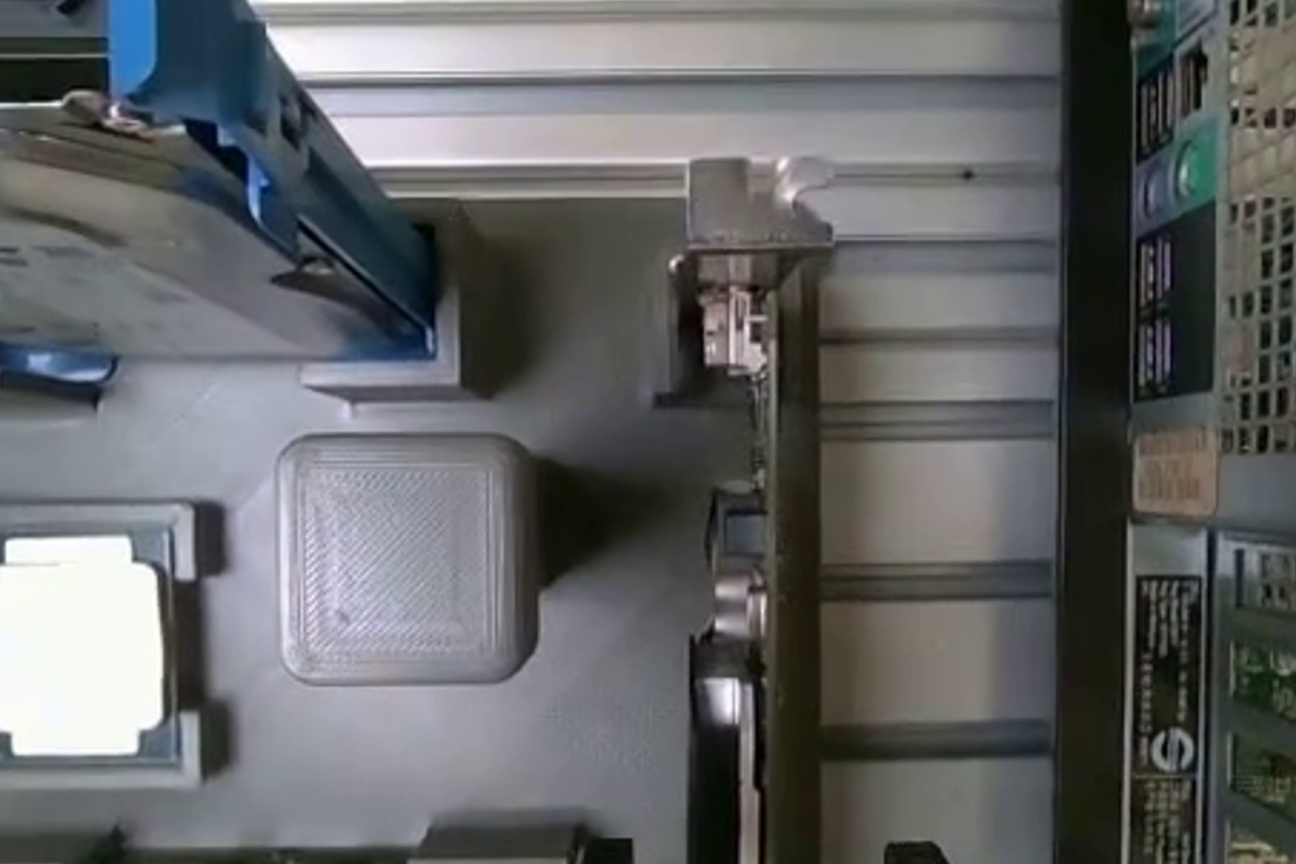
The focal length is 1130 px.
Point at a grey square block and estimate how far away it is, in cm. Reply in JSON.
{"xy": [407, 559], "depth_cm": 12.7}
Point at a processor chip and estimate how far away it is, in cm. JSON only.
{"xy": [81, 645], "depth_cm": 24.9}
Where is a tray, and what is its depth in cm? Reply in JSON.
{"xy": [593, 404], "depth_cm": 26.7}
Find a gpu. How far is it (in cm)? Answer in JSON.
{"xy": [750, 688], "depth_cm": 19.5}
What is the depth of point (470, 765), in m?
0.27
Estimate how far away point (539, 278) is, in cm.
26.5
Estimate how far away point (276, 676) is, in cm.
26.5
